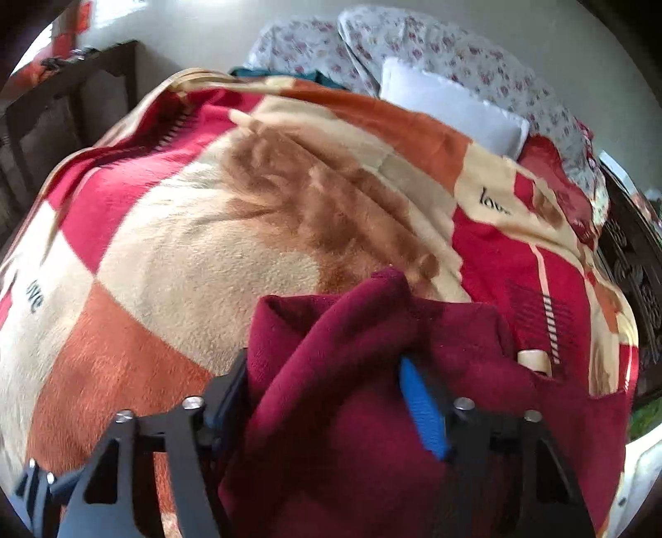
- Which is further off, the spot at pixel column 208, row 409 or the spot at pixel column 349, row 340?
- The spot at pixel column 349, row 340.
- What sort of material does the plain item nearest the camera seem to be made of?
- Soft fleece-like fabric
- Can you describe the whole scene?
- A bed is covered by a large patterned blanket in red, orange, cream and brown, with a plain maroon cloth on top near the dark gripper parts. Pillows, including a plain white one and floral ones, lie at the far end. Dark furniture stands to either side.
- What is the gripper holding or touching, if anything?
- The gripper appears to be touching or holding a plain maroon cloth.
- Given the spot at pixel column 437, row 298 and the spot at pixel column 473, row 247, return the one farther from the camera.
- The spot at pixel column 473, row 247.
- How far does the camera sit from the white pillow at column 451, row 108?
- 419 mm.
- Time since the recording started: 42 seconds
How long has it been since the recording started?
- 42 seconds
